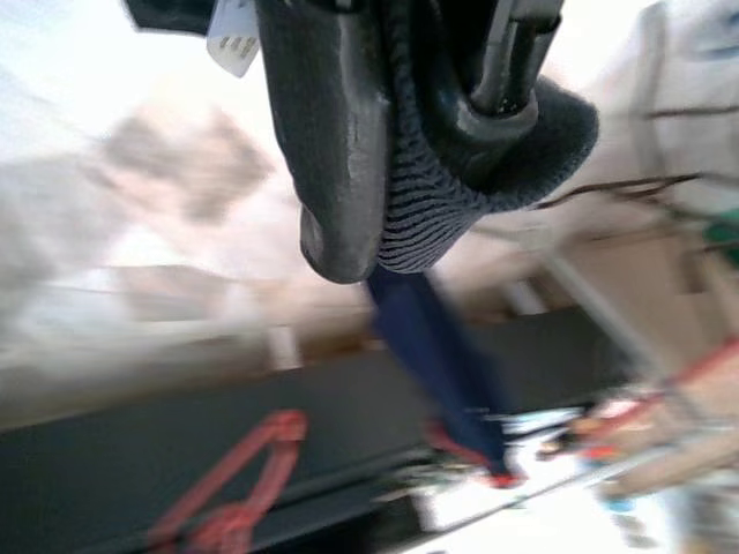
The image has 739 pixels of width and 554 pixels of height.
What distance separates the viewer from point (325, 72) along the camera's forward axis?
0.250 ft

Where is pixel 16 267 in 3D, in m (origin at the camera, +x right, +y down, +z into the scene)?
(-0.792, -0.038, 1.011)

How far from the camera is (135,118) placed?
33.34 inches

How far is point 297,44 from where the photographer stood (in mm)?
73

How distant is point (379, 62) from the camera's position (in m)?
0.08

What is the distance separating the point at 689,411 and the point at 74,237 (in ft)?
4.24

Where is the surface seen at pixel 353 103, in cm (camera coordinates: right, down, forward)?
(-0.3, -3.1, 7.9)

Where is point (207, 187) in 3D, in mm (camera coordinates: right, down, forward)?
(-361, -214, 1009)

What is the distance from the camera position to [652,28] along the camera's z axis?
3.452ft

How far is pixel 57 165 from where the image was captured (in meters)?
0.87

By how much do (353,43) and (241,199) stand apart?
1.05 metres

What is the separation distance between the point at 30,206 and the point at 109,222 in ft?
0.47

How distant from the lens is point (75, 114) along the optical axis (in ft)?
2.67

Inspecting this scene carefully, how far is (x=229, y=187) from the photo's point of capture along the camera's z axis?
1.03 meters

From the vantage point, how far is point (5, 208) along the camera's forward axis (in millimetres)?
900
